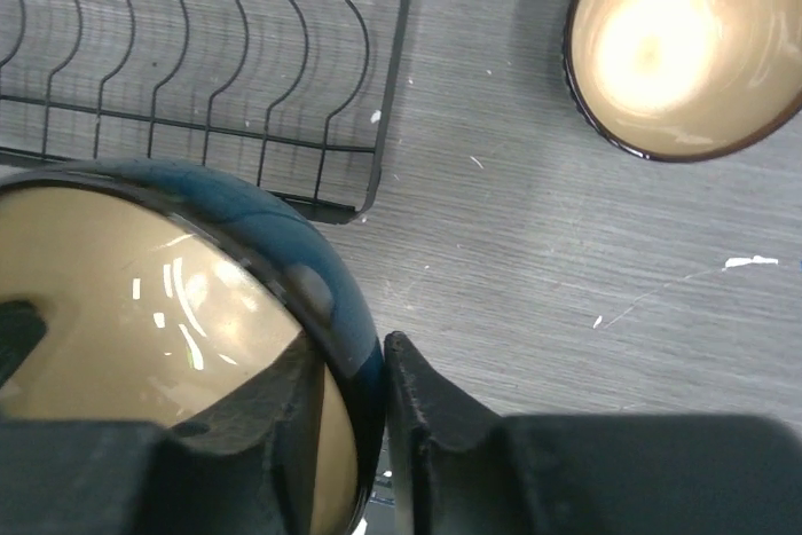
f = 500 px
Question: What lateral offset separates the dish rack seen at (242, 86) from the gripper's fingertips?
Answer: Around 7.1 centimeters to the left.

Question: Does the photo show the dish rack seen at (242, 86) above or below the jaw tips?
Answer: In the photo, the dish rack seen at (242, 86) is above the jaw tips.

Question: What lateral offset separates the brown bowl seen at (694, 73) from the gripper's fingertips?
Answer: Around 17.3 centimeters to the right.

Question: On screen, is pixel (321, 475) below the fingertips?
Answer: Yes.

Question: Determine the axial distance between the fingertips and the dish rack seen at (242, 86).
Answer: Close to 20.5 centimeters.

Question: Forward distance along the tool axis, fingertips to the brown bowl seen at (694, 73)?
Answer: It's 16.0 centimeters.

